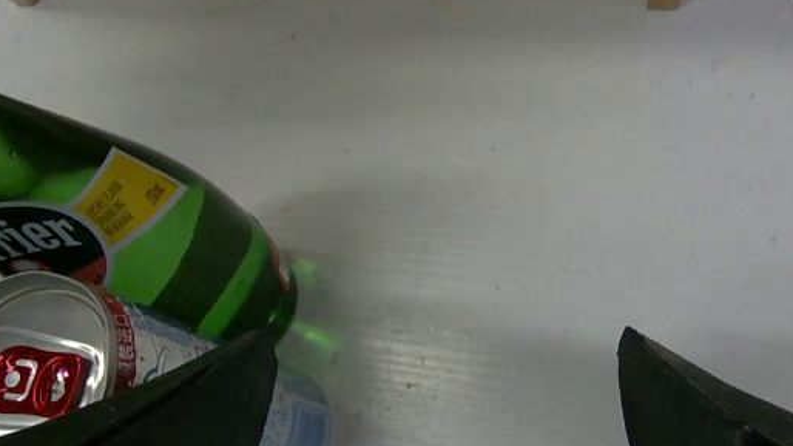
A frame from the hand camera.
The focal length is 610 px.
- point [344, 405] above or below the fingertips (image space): Below
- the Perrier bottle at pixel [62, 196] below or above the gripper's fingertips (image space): Above
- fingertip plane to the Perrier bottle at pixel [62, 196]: 3.7 centimetres
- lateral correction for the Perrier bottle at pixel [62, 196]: Left
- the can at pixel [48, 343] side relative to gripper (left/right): Left
